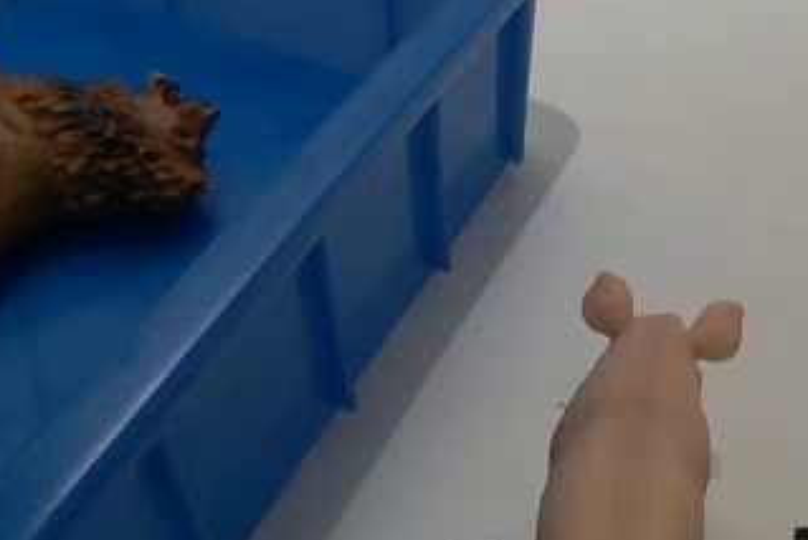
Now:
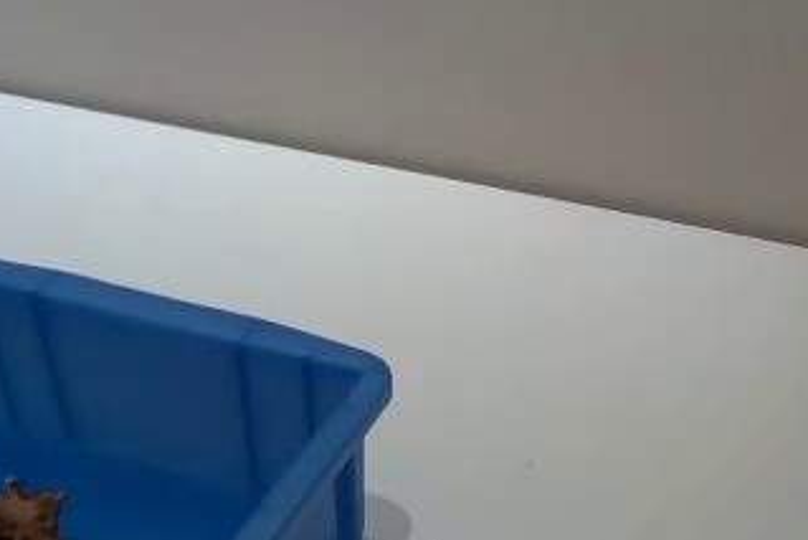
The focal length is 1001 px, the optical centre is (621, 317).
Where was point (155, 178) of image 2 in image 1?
out of view
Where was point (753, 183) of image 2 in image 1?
out of view
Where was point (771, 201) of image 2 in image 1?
out of view
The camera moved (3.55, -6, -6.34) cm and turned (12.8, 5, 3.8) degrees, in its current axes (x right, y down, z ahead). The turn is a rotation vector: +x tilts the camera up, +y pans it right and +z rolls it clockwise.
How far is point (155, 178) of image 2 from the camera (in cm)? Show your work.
In image 1: out of view, so can't triangulate
Depth ≈ 52.7 cm
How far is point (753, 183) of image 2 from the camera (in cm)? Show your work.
In image 1: out of view, so can't triangulate
Depth ≈ 54.9 cm
